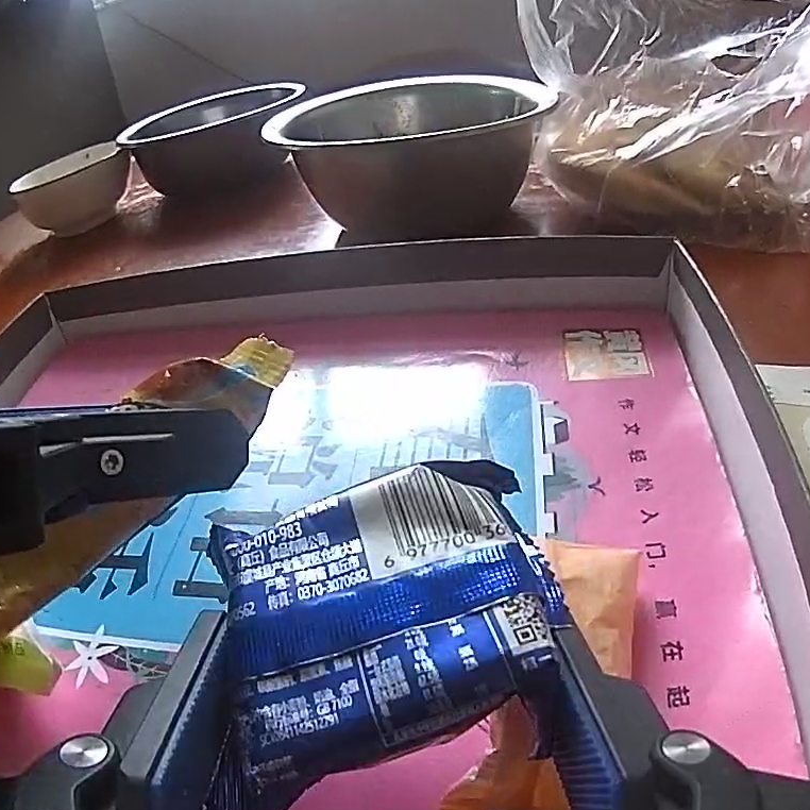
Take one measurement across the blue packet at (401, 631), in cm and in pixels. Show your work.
True span ~ 5.5 cm
Opposite edges: (236, 680), (557, 587)
Span in the image = sqrt((557 - 236)**2 + (680 - 587)**2) = 334 px
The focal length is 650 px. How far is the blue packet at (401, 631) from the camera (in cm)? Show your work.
Distance from the camera = focal length * true span / span in the image = 650 * 5.5 / 334 = 10.7 cm
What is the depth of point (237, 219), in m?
0.436
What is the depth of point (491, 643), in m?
0.096
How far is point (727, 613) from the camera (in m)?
0.143
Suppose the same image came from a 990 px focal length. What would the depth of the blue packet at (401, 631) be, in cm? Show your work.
Distance from the camera = focal length * true span / span in the image = 990 * 5.5 / 334 = 16.3 cm
